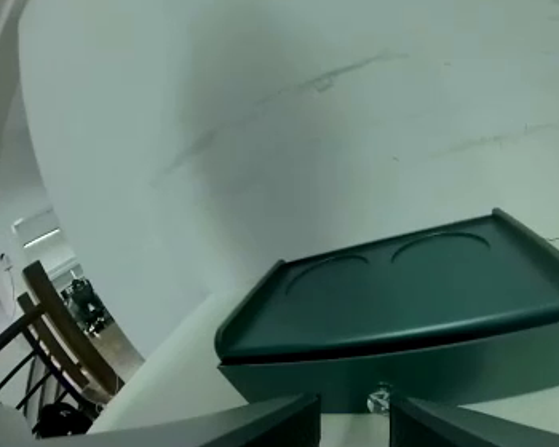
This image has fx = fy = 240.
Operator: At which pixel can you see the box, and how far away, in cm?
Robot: (409,304), 12.6 cm
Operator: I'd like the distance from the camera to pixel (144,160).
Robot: Looking through the camera, pixel (144,160) is about 52.8 cm away.
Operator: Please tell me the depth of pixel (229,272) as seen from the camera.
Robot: The z-distance from the camera to pixel (229,272) is 52.1 cm.
